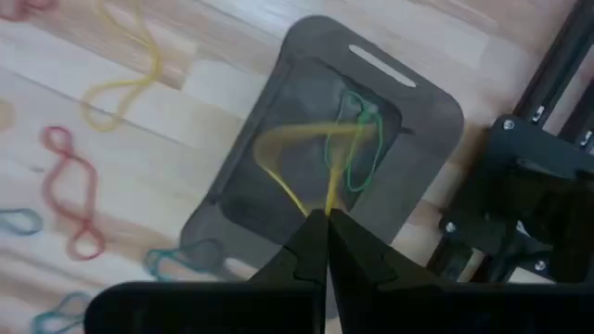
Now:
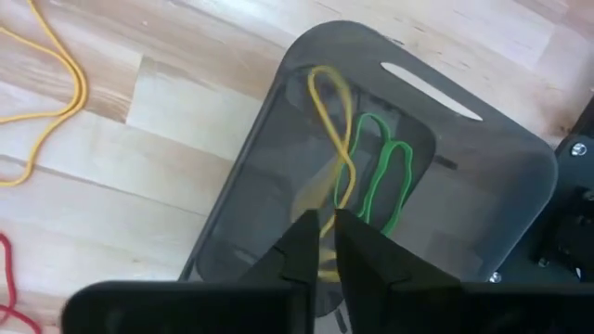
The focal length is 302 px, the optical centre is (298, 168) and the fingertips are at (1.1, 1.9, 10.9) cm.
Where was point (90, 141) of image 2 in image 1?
[157, 102]
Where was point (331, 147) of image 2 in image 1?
[321, 115]
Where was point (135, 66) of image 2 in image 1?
[192, 53]
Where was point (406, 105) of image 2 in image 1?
[377, 87]
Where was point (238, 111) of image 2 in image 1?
[257, 87]
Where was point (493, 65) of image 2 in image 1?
[444, 63]
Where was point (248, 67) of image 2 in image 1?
[267, 57]
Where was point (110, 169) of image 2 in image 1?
[167, 123]
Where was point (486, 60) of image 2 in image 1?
[439, 59]
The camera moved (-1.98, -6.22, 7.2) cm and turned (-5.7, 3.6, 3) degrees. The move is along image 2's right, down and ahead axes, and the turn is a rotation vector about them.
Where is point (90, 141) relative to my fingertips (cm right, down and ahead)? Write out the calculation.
In image 1: (157, 102)
Lens distortion: small
With the camera's turn undone = (157, 102) rotated by (5.7, -3.6, -3) degrees = (125, 75)
Shift in y = 75 − 141 = -66 px
Pixels from centre = 75 − 168 = -93 px
Depth = (focal length × move down − pixels from centre × move ahead) ÷ shift = (302 × (-6.22) − (-93) × 7.2) ÷ (-66) = (-1878.44 − (-669.6)) ÷ (-66) = -1208.84 ÷ (-66) = 18.3 cm
Right of the camera ≈ -12.8 cm
Down from the camera ≈ -1.7 cm
From the fingertips = (right, down, depth) − fingertips = (-12.8, -1.7, 18.3) − (1.1, 1.9, 10.9) = (-13.9, -3.6, 7.4) cm
Between the fingers? no
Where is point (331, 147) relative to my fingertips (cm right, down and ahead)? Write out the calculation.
In image 1: (321, 115)
Lens distortion: small
With the camera's turn undone = (321, 115) rotated by (5.7, -3.6, -3) degrees = (299, 83)
Shift in y = 83 − 147 = -64 px
Pixels from centre = 83 − 168 = -85 px
Depth = (focal length × move down − pixels from centre × move ahead) ÷ shift = (302 × (-6.22) − (-85) × 7.2) ÷ (-64) = (-1878.44 − (-612)) ÷ (-64) = -1266.44 ÷ (-64) = 19.8 cm
Right of the camera = (x − centre x) × depth ÷ focal length = (331 − 298) × 19.8 ÷ 302 = 2.2 cm
Down from the camera = (y − centre y) × depth ÷ focal length = (147 − 168) × 19.8 ÷ 302 = -1.4 cm
From the fingertips = (right, down, depth) − fingertips = (2.2, -1.4, 19.8) − (1.1, 1.9, 10.9) = (1.1, -3.3, 8.9) cm
Between the fingers? no
